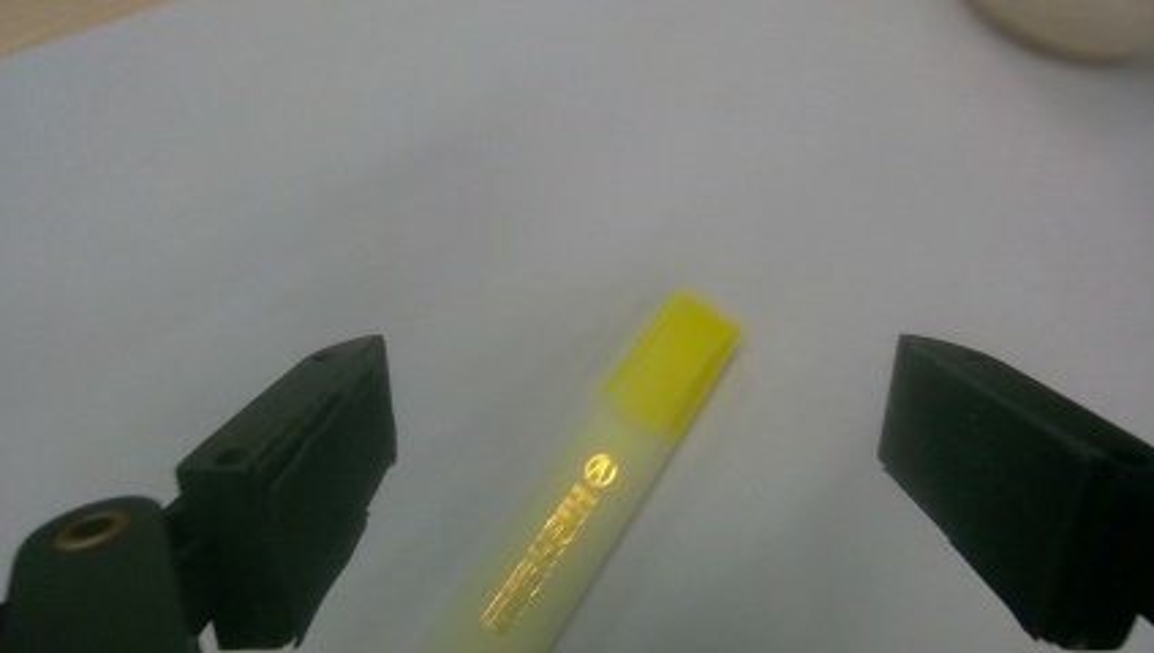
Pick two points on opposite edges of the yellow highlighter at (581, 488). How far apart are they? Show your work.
Physical size ≈ 2.3 cm
Opposite edges: (555, 469), (628, 521)
Apparent size = √((628 − 555)² + (521 − 469)²) = 90 px
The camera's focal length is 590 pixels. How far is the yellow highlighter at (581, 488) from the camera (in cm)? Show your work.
Distance from the camera = focal length × physical size / apparent size = 590 × 2.3 / 90 = 15.1 cm
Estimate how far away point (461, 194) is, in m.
0.192
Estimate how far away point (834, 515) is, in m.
0.155
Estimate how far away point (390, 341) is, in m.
0.170
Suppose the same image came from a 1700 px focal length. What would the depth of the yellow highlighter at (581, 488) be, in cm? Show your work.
Distance from the camera = focal length × physical size / apparent size = 1700 × 2.3 / 90 = 43.4 cm
